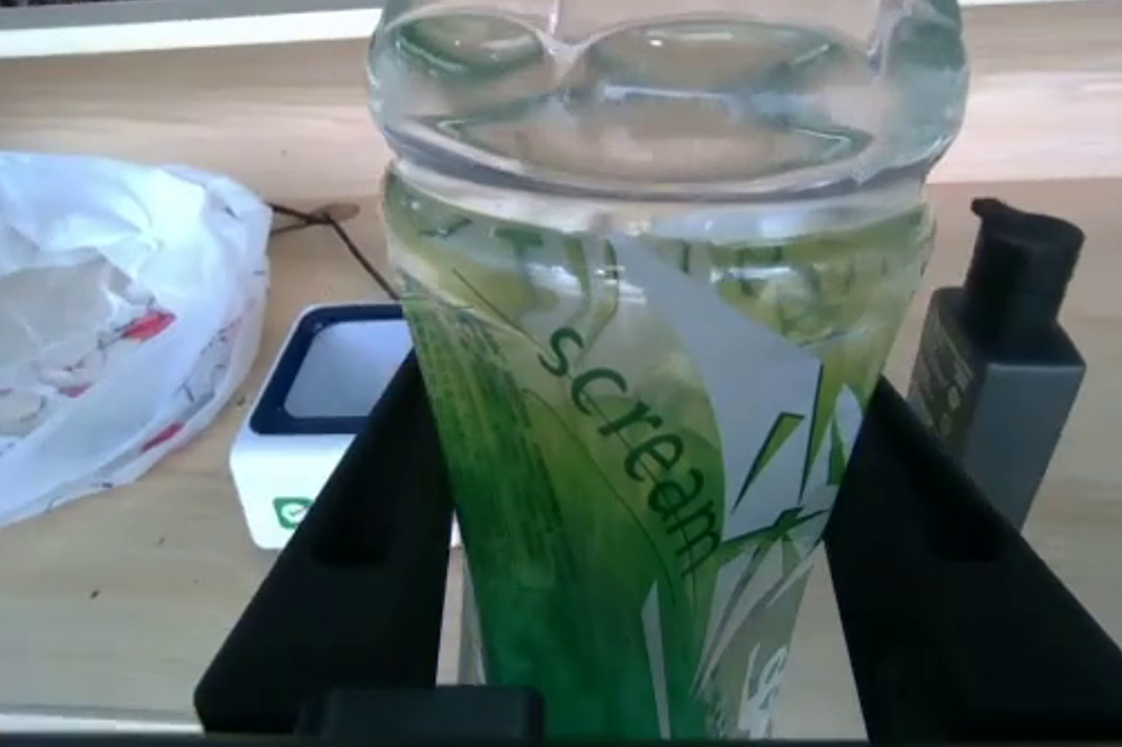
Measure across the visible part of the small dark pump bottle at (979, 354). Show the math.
Real size ≈ 5.9 cm
Edges: (921, 335), (1078, 387)
Apparent size = √((1078 - 921)² + (387 - 335)²) = 165 px
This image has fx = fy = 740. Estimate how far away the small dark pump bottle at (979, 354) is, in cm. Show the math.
Depth = focal length · real size / apparent size = 740 · 5.9 / 165 = 26.5 cm
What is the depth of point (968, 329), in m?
0.264
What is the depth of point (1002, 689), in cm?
6.7
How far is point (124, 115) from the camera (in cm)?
66.4
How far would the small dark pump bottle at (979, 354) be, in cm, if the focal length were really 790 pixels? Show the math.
Depth = focal length · real size / apparent size = 790 · 5.9 / 165 = 28.2 cm
